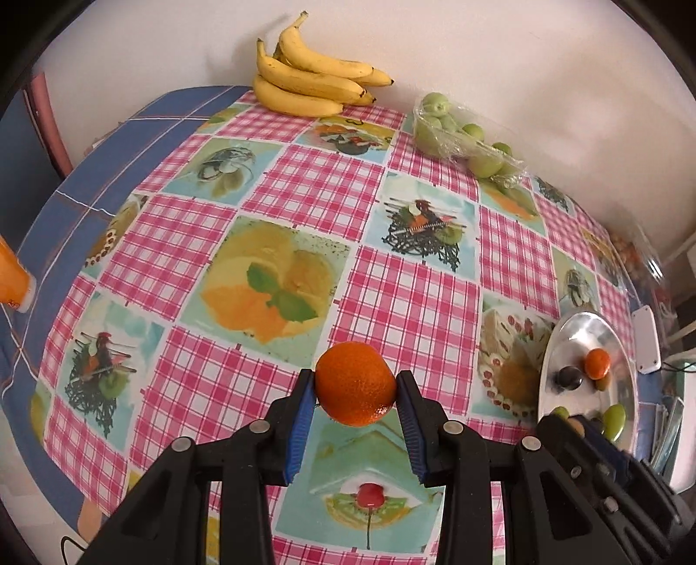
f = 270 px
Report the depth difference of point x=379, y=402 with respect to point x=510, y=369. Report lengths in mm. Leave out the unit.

-105

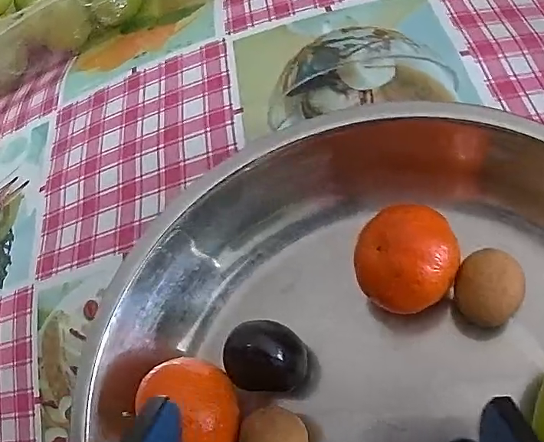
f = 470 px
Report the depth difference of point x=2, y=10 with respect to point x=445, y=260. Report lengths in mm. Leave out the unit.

201

